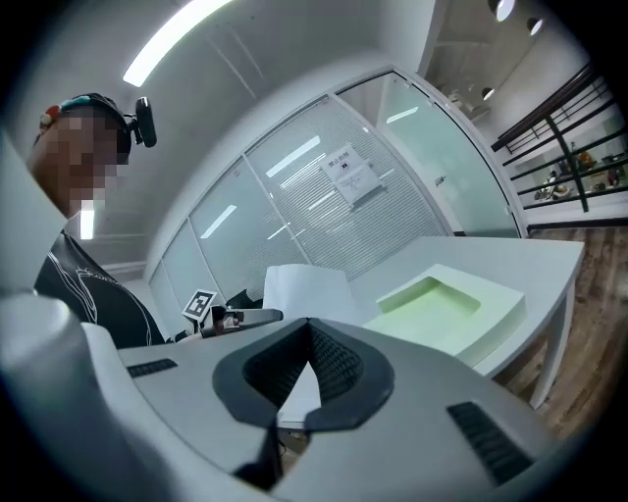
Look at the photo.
<question>Distance of the sheet at 305,284 from camera < 0.2 metres? (Y/N)</question>
<answer>N</answer>
<question>How far is the tray at 447,306 from where the picture was taken? Report lengths in m. Round it. Just the number.</question>
<answer>0.29</answer>
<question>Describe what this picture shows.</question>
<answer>A fisheye view over a grey and black gripper shows a person in dark clothing wearing a head-mounted device, beside a white table in a room with glass partitions.</answer>
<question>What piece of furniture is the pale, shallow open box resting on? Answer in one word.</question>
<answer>Table</answer>
<question>Check whether the distance from the camera to pixel 431,233 exceeds 2 metres. (Y/N)</question>
<answer>N</answer>
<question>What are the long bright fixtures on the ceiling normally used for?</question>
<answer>They are used to light up the room.</answer>
<question>how far away is pixel 362,147 from the camera in this shot
Report lengths in m. Round it. Just the number.</question>
<answer>1.10</answer>
